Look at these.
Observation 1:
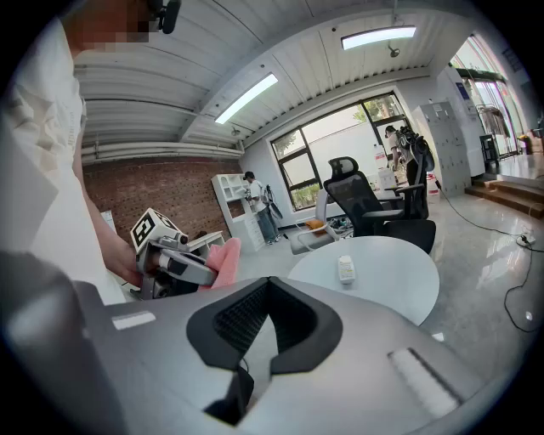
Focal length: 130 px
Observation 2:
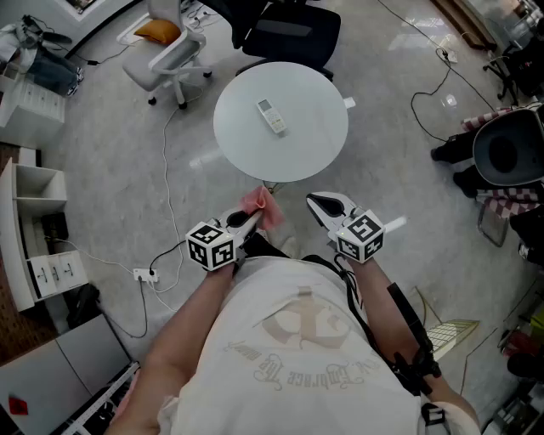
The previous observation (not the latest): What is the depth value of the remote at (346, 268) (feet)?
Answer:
approximately 1.2 feet
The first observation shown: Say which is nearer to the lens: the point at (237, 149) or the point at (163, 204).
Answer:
the point at (163, 204)
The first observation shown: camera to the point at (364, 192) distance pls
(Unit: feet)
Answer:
approximately 3.2 feet
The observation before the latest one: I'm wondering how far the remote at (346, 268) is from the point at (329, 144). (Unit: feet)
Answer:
approximately 11.0 feet
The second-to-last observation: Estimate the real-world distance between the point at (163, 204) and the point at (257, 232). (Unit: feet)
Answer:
approximately 6.3 feet
